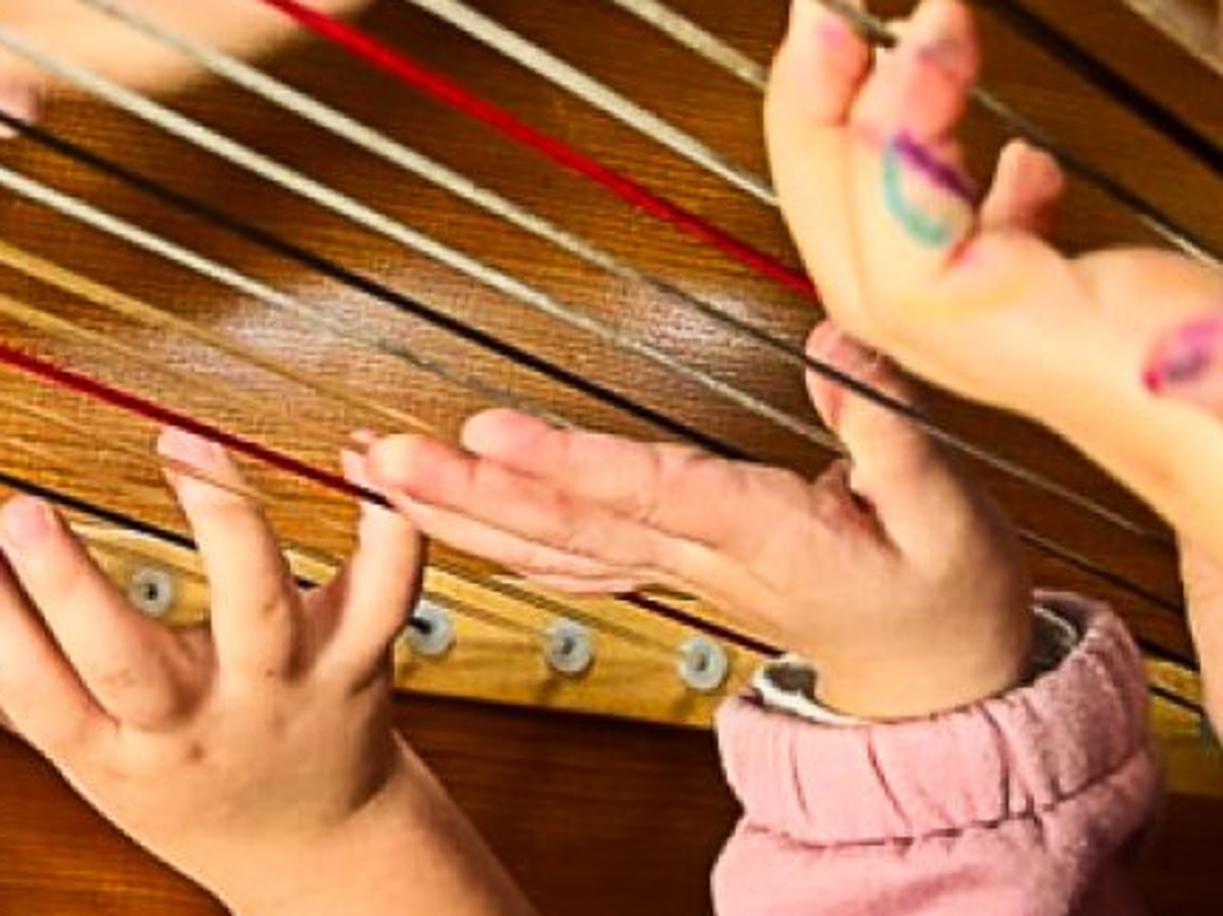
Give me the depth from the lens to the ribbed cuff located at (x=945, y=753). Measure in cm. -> 64.9
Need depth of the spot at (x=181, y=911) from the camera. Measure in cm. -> 71.2
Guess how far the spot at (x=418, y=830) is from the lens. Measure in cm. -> 71.3
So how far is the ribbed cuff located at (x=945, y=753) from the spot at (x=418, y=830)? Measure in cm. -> 11.8
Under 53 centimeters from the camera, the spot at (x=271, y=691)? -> Nope
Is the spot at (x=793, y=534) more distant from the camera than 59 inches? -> Nope
